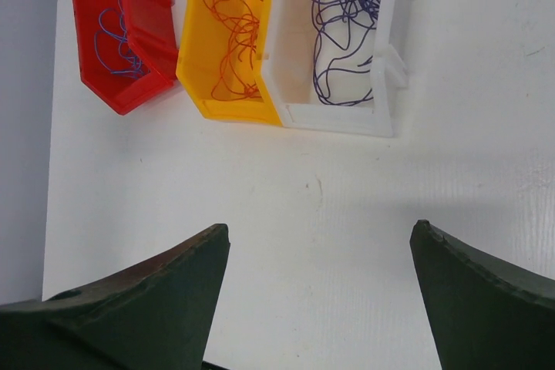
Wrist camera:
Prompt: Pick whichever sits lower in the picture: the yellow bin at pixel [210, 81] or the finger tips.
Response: The finger tips

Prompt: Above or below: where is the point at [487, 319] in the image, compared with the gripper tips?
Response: Below

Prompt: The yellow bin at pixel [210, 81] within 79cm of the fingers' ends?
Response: Yep

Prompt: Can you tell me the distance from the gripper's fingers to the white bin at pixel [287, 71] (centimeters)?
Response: 22.8

